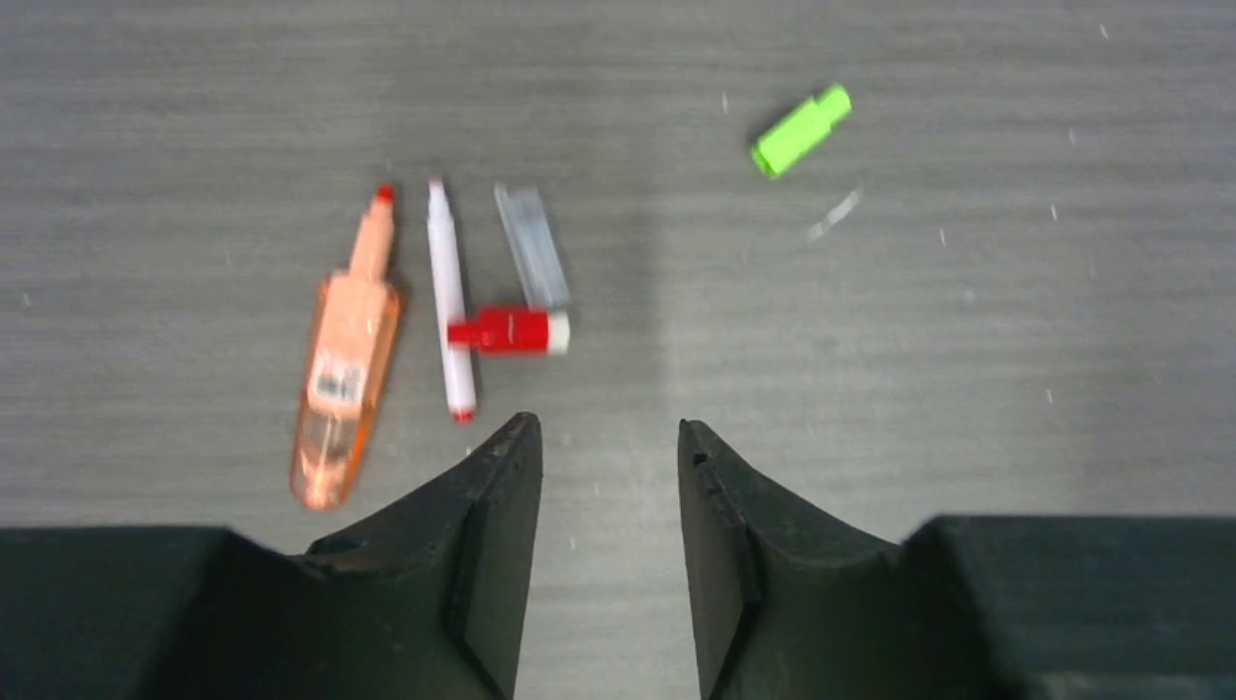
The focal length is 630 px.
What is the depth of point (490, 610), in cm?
8.9
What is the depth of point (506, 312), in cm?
21.3
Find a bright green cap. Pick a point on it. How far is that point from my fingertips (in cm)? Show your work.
Where the fingertips would meet: pixel (607, 429), depth ≈ 14.9 cm
Bright green cap: pixel (809, 123), depth ≈ 20.7 cm
Forward = object depth − fingertip depth = 20.7 − 14.9 = 5.8 cm
Right of the fingertips ≈ 6.6 cm
Down from the fingertips ≈ -9.4 cm
Total distance = √(forward² + right² + down²) = √(5.8² + 6.6² + (-9.4)²) = 12.9 cm
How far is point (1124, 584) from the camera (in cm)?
3.2
